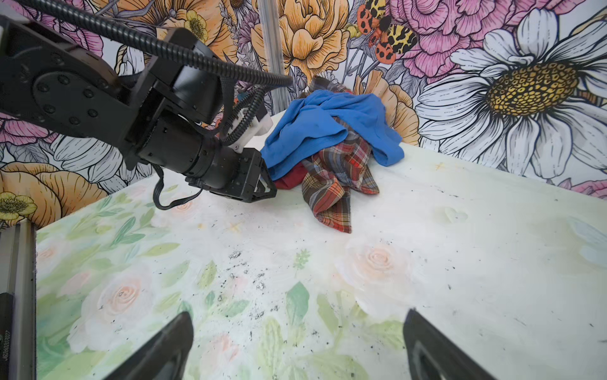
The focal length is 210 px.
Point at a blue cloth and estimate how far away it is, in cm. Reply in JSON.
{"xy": [308, 131], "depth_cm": 40.2}
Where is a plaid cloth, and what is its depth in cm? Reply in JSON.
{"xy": [338, 170], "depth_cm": 37.6}
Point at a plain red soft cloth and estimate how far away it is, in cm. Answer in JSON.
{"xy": [291, 180], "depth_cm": 43.0}
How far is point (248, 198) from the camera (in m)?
0.28
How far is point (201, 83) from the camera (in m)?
0.20
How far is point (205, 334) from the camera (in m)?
0.26
